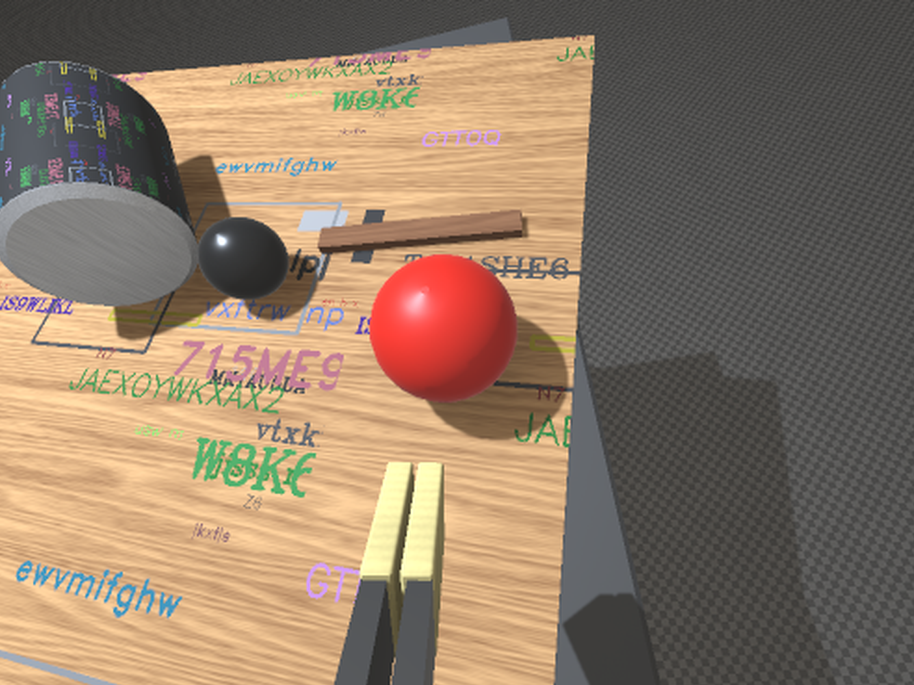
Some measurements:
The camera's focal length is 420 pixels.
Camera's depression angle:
62°
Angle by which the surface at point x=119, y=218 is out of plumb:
0°
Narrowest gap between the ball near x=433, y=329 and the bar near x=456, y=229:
40 millimetres
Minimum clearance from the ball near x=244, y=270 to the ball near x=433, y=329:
68 millimetres
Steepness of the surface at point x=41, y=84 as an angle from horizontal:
15°
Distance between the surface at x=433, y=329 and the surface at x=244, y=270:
112 millimetres
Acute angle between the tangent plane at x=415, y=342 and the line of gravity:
54°
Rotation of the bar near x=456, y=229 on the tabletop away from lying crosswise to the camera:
3°
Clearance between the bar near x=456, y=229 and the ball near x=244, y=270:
15 millimetres
